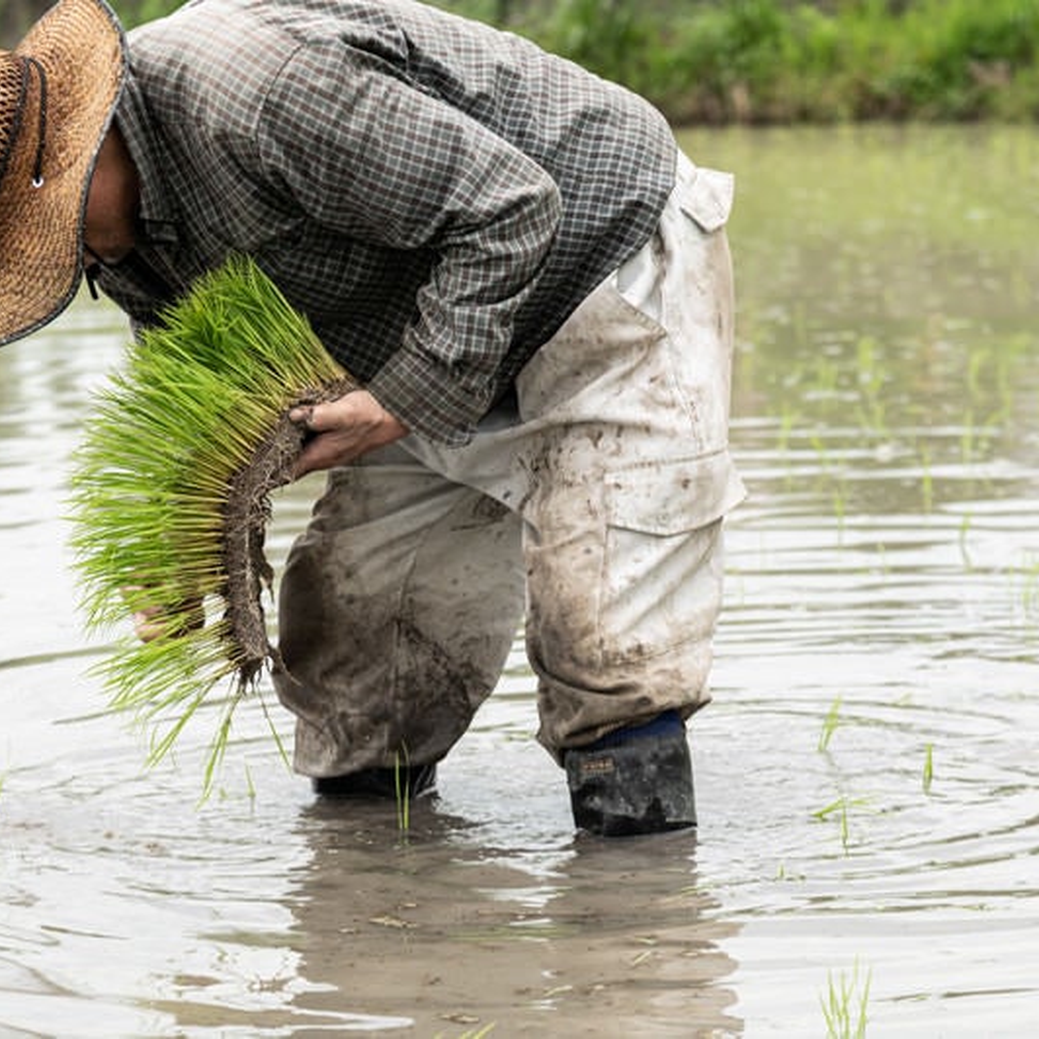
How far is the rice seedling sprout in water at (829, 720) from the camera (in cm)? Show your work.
Edges: (840, 697), (821, 752)
Actual size ≈ 10.7 cm
Apparent size = sqrt((840 - 821)^2 + (752 - 697)^2) = 58 px
Focal length ≈ 4650 px
Distance from the camera = focal length * actual size / apparent size = 4650 * 10.7 / 58 = 857.8 cm
